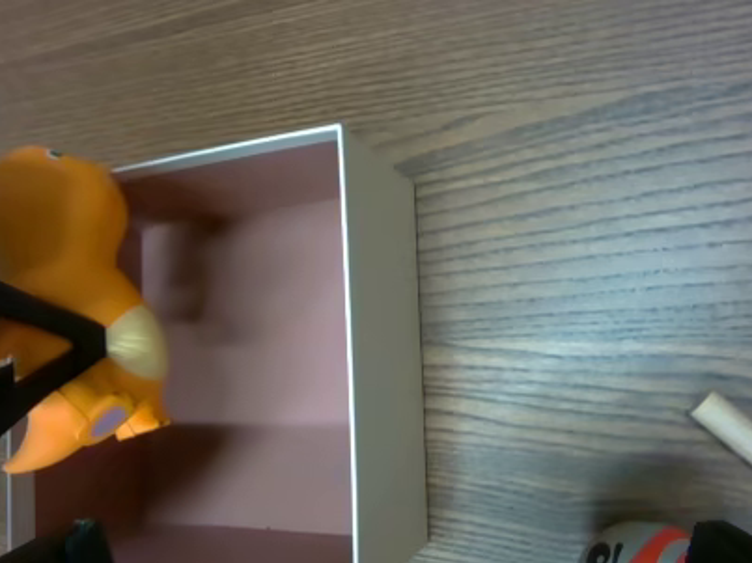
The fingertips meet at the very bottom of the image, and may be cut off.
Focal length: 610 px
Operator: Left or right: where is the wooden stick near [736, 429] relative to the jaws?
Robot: right
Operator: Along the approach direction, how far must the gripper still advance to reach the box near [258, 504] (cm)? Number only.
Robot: 20.5
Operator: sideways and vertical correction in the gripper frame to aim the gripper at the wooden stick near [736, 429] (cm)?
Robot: right by 14.5, then down by 7.0
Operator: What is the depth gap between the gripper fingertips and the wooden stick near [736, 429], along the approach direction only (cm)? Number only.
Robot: 14.2
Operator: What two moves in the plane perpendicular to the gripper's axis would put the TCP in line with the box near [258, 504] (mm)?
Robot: left by 77, then down by 164
